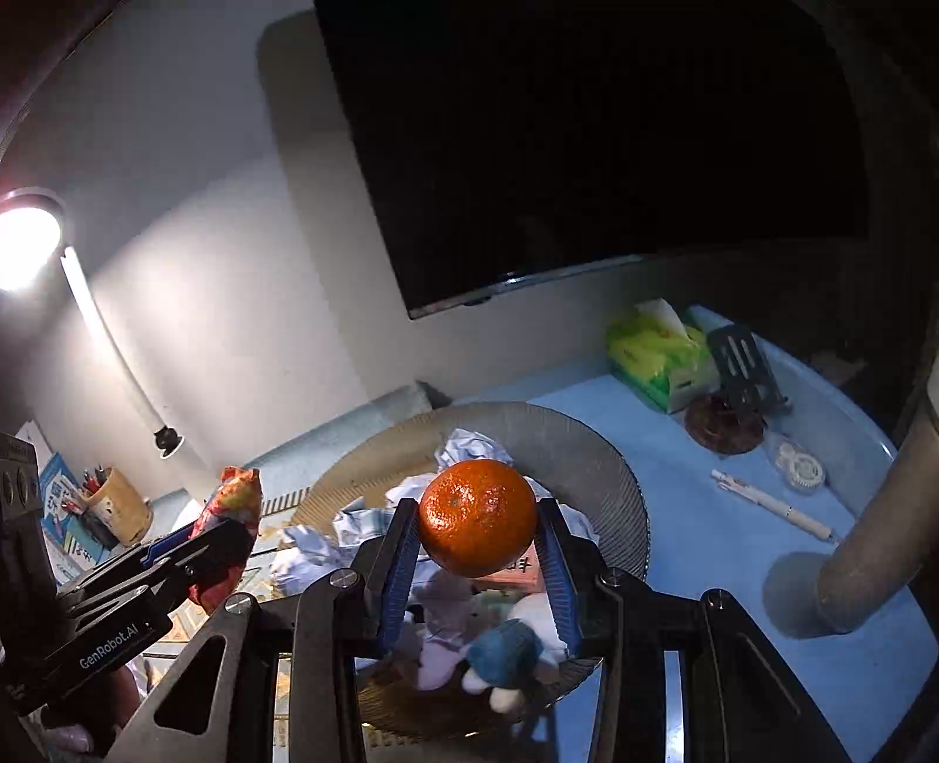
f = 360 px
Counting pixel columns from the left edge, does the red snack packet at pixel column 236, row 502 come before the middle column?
yes
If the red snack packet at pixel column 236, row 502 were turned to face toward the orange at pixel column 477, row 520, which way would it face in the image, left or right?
right
